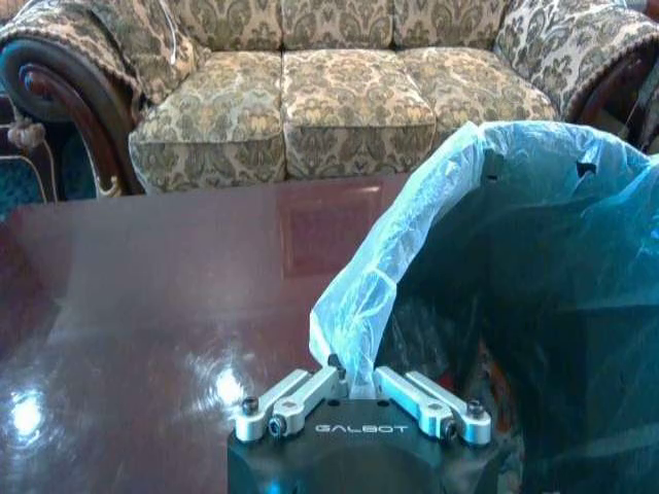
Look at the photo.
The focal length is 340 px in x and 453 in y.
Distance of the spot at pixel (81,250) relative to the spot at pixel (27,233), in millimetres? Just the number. 144
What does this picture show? A robot gripper is at the edge of a thin, translucent plastic bag lining a dark container, with a shiny reddish-brown table and a patterned sofa behind it.
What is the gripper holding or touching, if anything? It is at the edge of a thin, translucent plastic bag.
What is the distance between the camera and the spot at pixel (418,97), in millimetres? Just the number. 1283
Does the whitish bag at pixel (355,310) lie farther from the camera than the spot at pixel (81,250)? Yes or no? no
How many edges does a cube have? A cube has 12 edges.
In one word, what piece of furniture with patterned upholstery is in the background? Sofa
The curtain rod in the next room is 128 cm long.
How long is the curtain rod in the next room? The curtain rod is 128 cm long.
